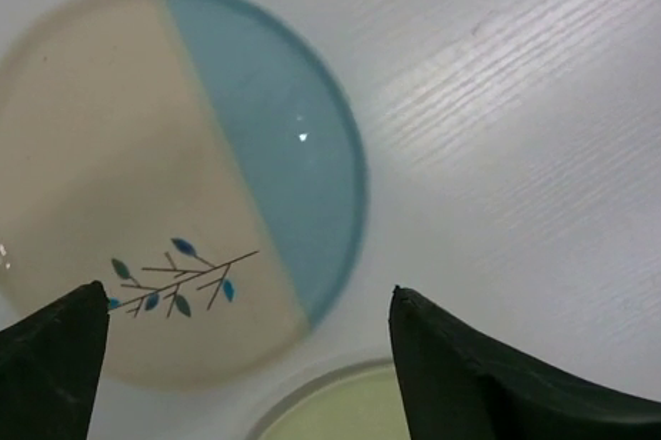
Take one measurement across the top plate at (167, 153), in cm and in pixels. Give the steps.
Real size ≈ 21.1 cm
Edge pixels: (3, 64), (335, 296)
Size in pixels = √((335 - 3)² + (296 - 64)²) = 405 px
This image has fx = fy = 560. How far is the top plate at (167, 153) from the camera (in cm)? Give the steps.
Distance from the camera = focal length × real size / size in pixels = 560 × 21.1 / 405 = 29.2 cm
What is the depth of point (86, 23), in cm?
28.1
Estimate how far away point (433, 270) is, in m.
0.29
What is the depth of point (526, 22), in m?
0.26
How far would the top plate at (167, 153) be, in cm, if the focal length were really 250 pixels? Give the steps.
Distance from the camera = focal length × real size / size in pixels = 250 × 21.1 / 405 = 13.0 cm
